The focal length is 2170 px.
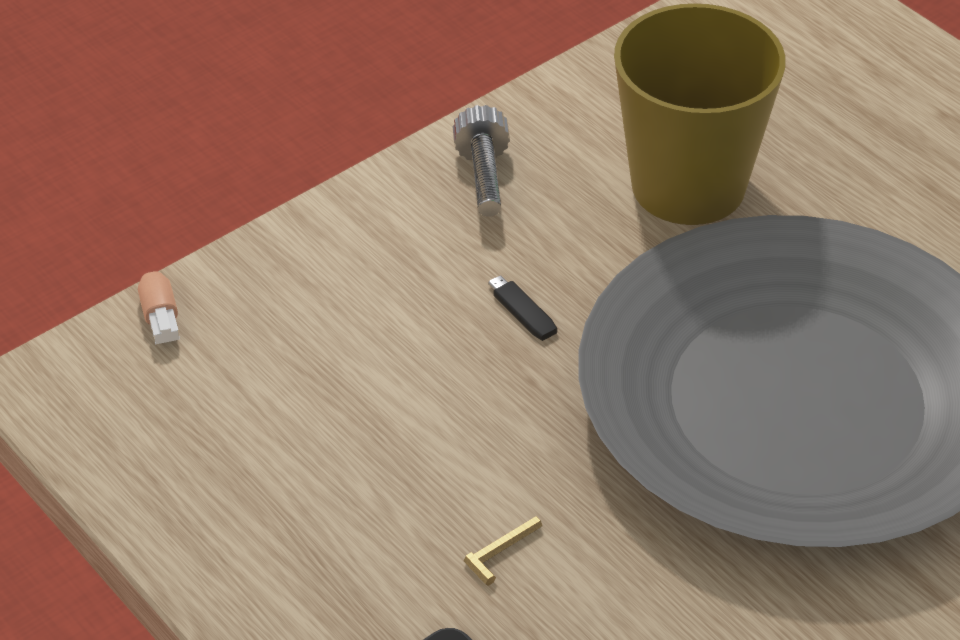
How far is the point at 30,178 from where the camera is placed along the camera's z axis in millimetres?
2230

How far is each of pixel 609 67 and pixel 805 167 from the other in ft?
0.415

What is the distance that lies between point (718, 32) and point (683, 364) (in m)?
0.177

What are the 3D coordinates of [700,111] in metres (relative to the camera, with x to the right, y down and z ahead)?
(0.104, -0.098, 1.020)

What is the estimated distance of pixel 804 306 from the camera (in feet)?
3.424

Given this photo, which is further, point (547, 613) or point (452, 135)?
point (452, 135)

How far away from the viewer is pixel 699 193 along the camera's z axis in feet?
3.506

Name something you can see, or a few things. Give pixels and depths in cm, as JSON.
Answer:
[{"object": "plate", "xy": [783, 379], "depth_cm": 101.1}, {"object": "hex key", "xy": [497, 548], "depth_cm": 94.3}]

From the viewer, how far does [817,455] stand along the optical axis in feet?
3.213

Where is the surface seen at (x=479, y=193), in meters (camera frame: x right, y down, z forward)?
(0.000, -0.063, 1.080)

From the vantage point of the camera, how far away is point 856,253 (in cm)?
105.0

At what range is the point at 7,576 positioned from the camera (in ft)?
6.162

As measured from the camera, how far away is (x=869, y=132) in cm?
113.7

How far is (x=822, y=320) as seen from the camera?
1037mm

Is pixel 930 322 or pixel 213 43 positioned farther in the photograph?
pixel 213 43

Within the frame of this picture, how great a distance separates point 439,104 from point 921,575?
1.430 meters

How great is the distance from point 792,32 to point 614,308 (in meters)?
0.255

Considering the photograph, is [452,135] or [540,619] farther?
[452,135]
